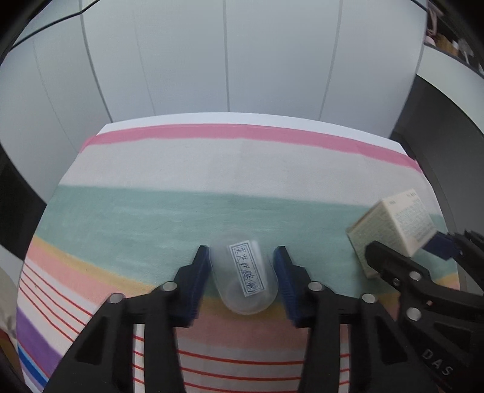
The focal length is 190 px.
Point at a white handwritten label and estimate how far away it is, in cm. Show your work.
Location: (241, 251)
Edges: (237, 271), (256, 265)
Span in the image = sqrt((256 - 237)^2 + (271 - 265)^2) = 20 px
Physical span: about 1.2 cm
Depth = focal length * physical span / span in the image = 190 * 1.2 / 20 = 11.4 cm
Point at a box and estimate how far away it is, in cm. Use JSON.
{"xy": [399, 221], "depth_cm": 8.5}
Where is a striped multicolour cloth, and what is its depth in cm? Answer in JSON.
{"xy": [143, 195], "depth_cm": 16.0}
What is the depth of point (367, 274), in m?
0.113
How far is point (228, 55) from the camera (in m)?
0.638
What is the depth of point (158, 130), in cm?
22.5
